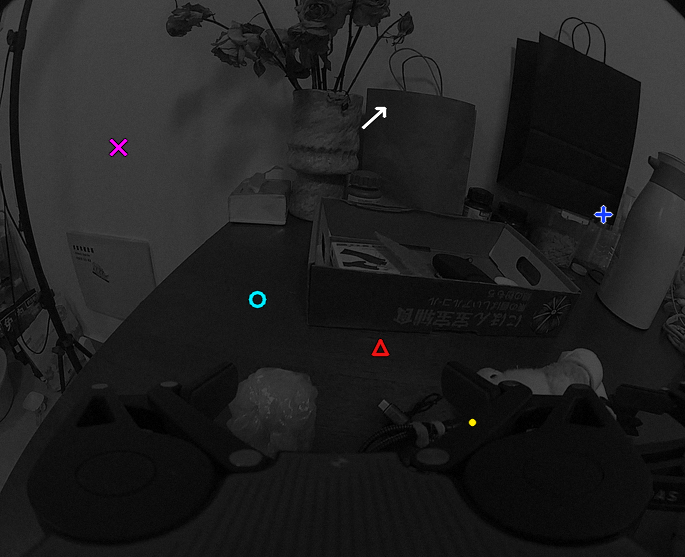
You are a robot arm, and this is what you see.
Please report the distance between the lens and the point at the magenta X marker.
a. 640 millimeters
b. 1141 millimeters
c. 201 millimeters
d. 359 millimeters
a
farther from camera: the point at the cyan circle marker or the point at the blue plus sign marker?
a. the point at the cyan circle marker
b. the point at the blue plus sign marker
b
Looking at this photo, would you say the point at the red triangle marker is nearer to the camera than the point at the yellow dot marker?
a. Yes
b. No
b
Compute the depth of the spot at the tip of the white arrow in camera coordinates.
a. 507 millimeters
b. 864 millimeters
a
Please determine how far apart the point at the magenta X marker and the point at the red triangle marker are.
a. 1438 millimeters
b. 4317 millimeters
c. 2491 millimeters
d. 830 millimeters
d
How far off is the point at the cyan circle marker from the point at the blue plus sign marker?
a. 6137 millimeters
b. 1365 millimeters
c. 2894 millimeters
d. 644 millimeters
d
